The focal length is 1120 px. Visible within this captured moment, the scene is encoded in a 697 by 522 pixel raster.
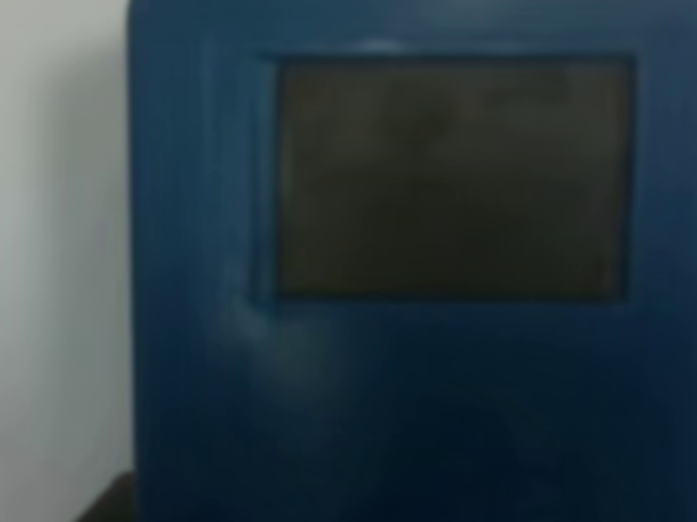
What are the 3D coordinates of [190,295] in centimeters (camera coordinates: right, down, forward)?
(-1.3, 0.3, 9.1)

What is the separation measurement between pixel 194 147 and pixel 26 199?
1.78 inches

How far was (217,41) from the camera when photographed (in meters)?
0.089

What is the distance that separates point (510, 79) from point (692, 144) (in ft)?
0.049

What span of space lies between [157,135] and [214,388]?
0.070 feet

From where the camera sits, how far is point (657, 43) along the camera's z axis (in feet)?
0.288

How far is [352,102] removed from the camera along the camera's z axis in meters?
0.089

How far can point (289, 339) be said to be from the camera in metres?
0.091

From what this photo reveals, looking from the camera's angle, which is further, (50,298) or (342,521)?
(50,298)

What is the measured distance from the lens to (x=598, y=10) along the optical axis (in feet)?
0.288

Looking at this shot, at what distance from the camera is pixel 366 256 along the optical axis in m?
0.090

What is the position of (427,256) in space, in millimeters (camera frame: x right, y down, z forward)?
(6, 0, 90)

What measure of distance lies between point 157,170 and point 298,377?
0.067ft

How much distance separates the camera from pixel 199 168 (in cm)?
9.0

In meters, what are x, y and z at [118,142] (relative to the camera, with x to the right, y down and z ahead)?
(-0.026, -0.013, 0.127)

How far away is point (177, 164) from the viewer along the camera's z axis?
9.0 centimetres

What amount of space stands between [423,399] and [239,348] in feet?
0.051

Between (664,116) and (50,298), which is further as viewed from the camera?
(50,298)

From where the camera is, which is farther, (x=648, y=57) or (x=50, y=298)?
(x=50, y=298)

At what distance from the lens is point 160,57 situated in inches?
3.51
